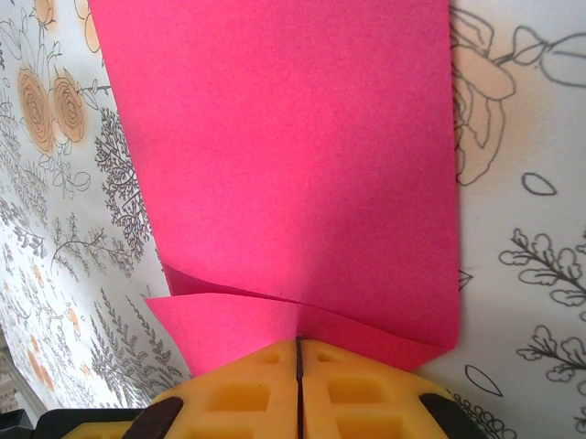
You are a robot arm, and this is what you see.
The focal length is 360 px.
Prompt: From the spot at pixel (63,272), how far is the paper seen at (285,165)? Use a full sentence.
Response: The Euclidean distance from the spot at pixel (63,272) to the paper seen at (285,165) measures 198 mm.

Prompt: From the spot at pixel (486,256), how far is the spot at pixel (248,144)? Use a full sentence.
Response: The Euclidean distance from the spot at pixel (486,256) to the spot at pixel (248,144) measures 57 mm.

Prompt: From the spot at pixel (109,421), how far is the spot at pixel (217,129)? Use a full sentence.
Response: The Euclidean distance from the spot at pixel (109,421) to the spot at pixel (217,129) measures 118 mm.

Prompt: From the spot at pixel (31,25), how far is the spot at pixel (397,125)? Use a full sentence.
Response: The Euclidean distance from the spot at pixel (31,25) to the spot at pixel (397,125) measures 166 mm.

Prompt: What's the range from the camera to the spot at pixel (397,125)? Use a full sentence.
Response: Along the camera's viewing axis, the spot at pixel (397,125) is 62 mm out.

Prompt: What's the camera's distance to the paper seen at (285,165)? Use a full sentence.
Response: The z-distance from the camera to the paper seen at (285,165) is 81 mm.

